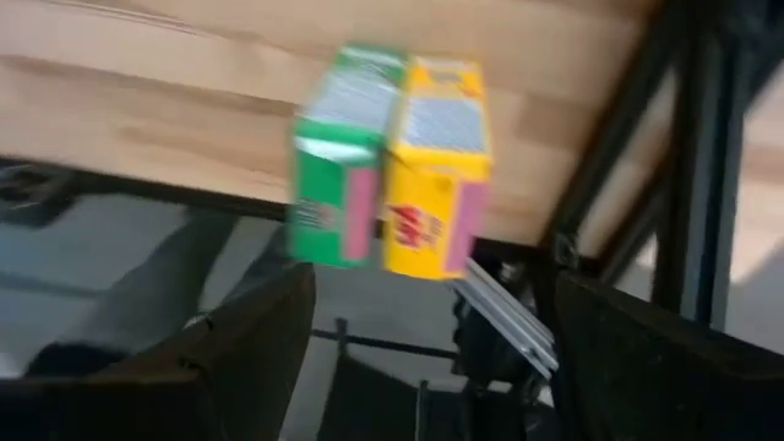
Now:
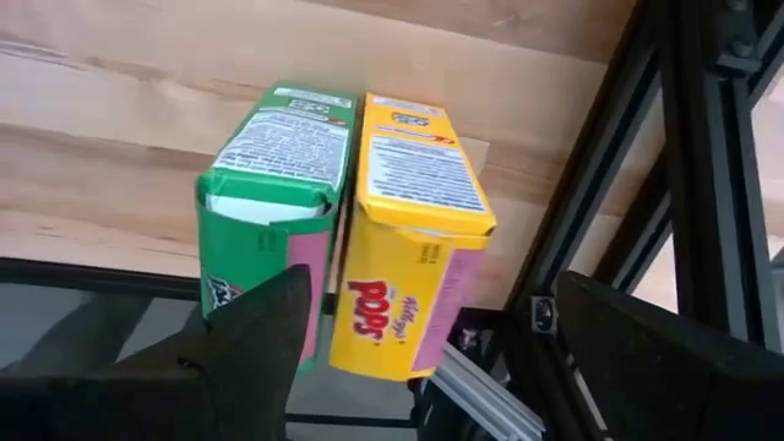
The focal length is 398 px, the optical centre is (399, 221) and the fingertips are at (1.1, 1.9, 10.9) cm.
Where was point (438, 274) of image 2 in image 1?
[452, 201]
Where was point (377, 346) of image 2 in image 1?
[417, 254]
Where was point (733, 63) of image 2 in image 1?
[740, 30]
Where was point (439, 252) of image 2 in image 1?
[451, 185]
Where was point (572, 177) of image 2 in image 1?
[603, 126]
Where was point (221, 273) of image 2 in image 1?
[304, 196]
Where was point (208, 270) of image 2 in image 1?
[295, 194]
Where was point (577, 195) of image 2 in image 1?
[605, 144]
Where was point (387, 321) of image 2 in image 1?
[421, 235]
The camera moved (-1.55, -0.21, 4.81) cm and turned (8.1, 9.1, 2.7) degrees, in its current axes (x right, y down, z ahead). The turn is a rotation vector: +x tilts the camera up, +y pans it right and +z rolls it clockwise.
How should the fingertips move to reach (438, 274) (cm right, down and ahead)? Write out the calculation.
Same point in image 1: (452, 201)
Lens distortion: small
With the camera's turn undone = (452, 201) rotated by (-8.1, -9.1, -2.7) degrees = (389, 256)
Shift in x = 389 - 438 = -49 px
Pixels from centre = 389 - 399 = -10 px
Depth = (focal length * move right - pixels from centre * move ahead) / shift = (398 * (-1.55) - (-10) * 4.81) / (-49) = (-616.9 - (-48.1)) / (-49) = -568.8 / (-49) = 11.6 cm
Right of the camera = (x - centre x) * depth / focal length = (438 - 399) * 11.6 / 398 = 1.1 cm
Down from the camera = (y - centre y) * depth / focal length = (274 - 221) * 11.6 / 398 = 1.5 cm
Offset = (right, down, depth) - fingertips = (1.1, 1.5, 11.6) - (1.1, 1.9, 10.9) = (0.0, -0.4, 0.7) cm
Between the fingers? maybe
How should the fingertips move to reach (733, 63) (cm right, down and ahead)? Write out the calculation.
Same point in image 1: (740, 30)
Lens distortion: small
With the camera's turn undone = (740, 30) rotated by (-8.1, -9.1, -2.7) degrees = (622, 99)
Shift in x = 622 - 733 = -111 px
Pixels from centre = 622 - 399 = 223 px
Depth = (focal length * move right - pixels from centre * move ahead) / shift = (398 * (-1.55) - 223 * 4.81) / (-111) = (-616.9 - 1072.63) / (-111) = -1689.53 / (-111) = 15.2 cm
Right of the camera ≈ 12.9 cm
Down from the camera ≈ -6.1 cm
Offset = (right, down, depth) - fingertips = (12.9, -6.1, 15.2) - (1.1, 1.9, 10.9) = (11.8, -8.0, 4.3) cm
Between the fingers? no
